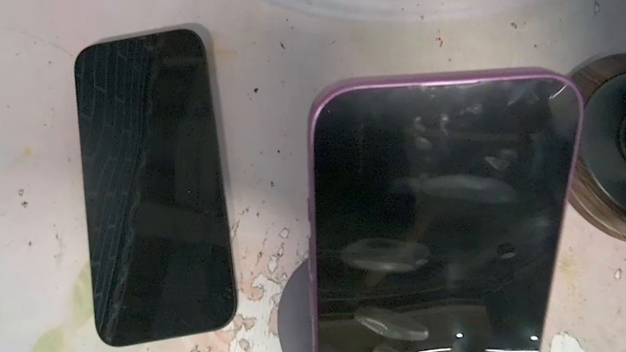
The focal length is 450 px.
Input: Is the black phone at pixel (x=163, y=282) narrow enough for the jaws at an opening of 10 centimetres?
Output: yes
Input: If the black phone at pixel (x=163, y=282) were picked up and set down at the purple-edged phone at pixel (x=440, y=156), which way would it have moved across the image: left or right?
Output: right
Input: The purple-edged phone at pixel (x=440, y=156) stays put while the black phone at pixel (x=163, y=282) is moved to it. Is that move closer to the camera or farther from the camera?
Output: closer
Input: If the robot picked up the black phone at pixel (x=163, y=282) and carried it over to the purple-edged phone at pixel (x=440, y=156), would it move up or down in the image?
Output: up
